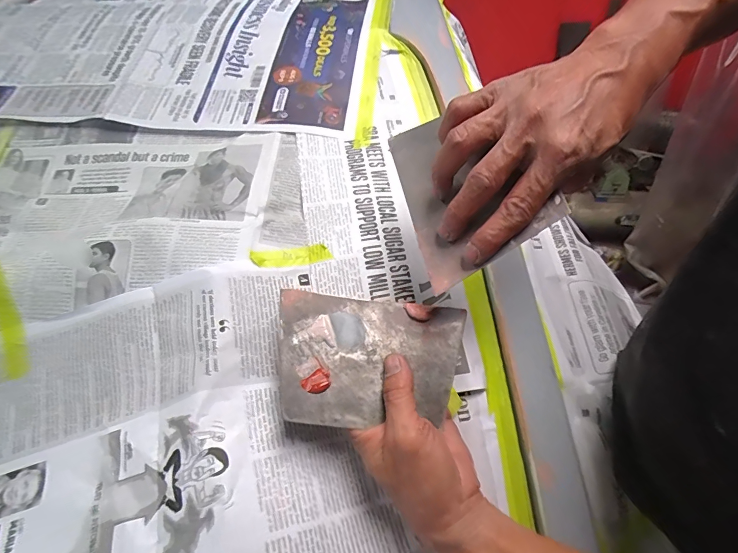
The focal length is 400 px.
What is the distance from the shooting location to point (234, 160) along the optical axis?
42.1cm

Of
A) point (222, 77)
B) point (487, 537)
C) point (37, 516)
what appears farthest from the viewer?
point (222, 77)

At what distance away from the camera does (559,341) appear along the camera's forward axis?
0.415 metres

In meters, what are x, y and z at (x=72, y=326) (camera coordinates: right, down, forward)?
(-0.251, 0.042, 0.341)

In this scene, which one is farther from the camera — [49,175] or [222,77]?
[222,77]

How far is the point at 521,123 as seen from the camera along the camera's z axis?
0.801 ft

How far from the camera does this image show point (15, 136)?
460mm

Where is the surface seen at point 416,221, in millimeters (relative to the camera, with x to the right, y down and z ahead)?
(36, -42, 308)

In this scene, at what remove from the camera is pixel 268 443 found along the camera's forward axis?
0.291 metres

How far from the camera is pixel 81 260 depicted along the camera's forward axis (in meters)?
0.350

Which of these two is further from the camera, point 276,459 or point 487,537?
point 276,459

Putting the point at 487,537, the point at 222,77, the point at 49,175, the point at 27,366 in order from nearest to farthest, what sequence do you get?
the point at 487,537 → the point at 27,366 → the point at 49,175 → the point at 222,77

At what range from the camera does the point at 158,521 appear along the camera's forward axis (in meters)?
0.262

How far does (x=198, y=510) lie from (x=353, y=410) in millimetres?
115

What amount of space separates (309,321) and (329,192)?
150 mm

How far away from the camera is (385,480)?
259 mm

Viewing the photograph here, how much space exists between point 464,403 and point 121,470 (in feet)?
0.852

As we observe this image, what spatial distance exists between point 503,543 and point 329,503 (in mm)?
116

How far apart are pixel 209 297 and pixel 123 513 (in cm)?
15.7

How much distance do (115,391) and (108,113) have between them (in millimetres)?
320

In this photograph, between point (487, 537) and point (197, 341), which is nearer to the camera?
point (487, 537)

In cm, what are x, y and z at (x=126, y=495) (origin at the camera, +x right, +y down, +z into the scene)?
(-16.5, 14.9, 27.5)

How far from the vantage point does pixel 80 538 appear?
0.876 ft
